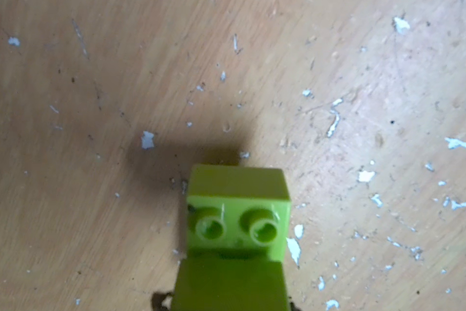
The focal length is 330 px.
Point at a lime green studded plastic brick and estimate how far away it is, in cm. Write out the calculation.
Pixel: (236, 198)
Edge pixels: (188, 210), (288, 215)
Span in the image = √((288 − 188)² + (215 − 210)²) = 100 px
Real span ≈ 2.9 cm
Depth = focal length × real span / span in the image = 330 × 2.9 / 100 = 9.6 cm
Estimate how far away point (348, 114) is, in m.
0.125
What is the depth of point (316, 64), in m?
0.117
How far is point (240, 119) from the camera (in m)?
0.125
